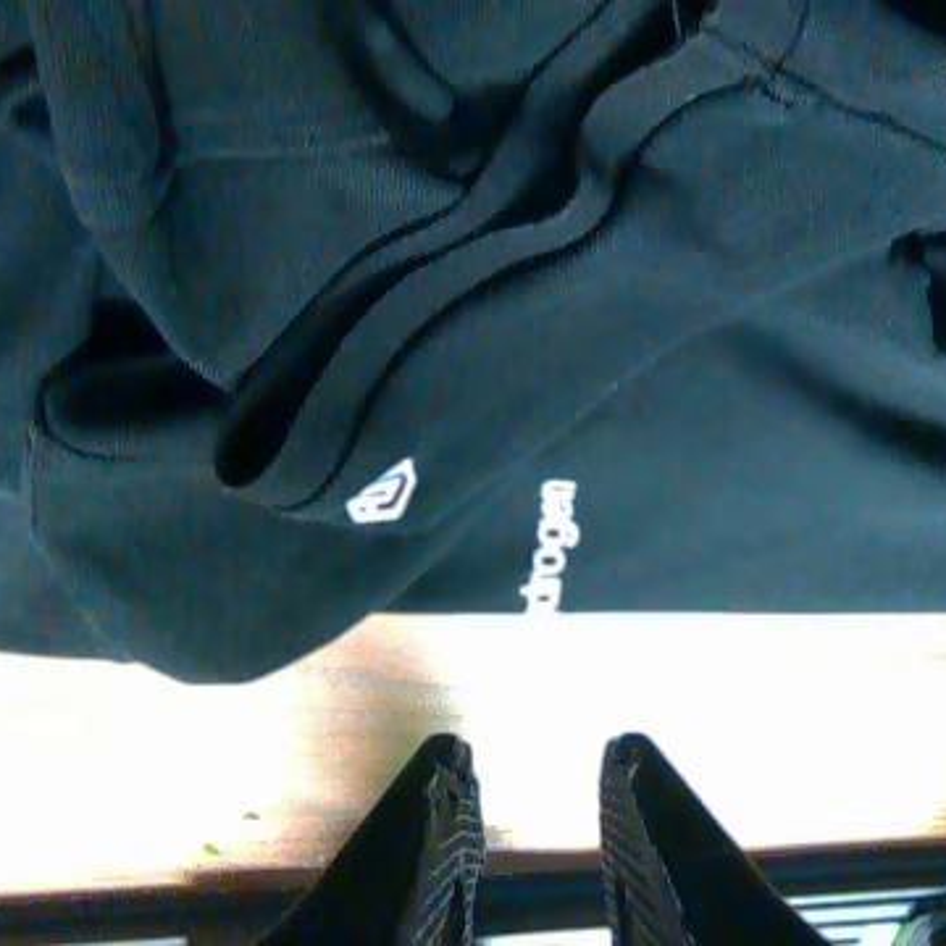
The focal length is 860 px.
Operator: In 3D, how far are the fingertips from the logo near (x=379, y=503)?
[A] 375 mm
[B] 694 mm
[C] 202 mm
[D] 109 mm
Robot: D
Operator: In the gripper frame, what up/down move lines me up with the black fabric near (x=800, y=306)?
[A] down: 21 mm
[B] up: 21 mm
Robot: B
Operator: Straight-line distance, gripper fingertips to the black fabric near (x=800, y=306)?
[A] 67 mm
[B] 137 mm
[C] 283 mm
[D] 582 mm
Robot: B
